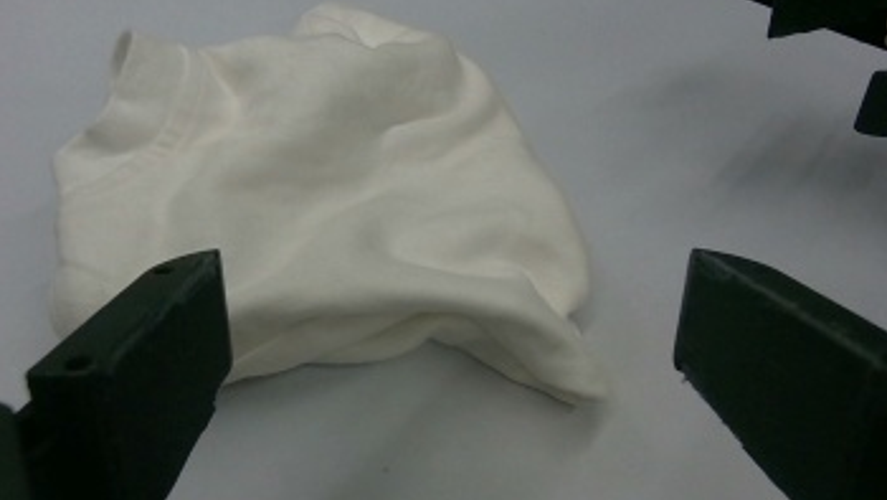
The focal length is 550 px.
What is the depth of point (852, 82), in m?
0.329
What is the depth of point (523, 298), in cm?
15.5
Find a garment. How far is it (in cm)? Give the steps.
Pixel: (343, 189)
Edges: (53, 172), (570, 219)
Apparent size = √((570 − 53)² + (219 − 172)²) = 519 px
Actual size ≈ 16.4 cm
Distance = focal length × actual size / apparent size = 550 × 16.4 / 519 = 17.4 cm
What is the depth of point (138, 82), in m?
0.175
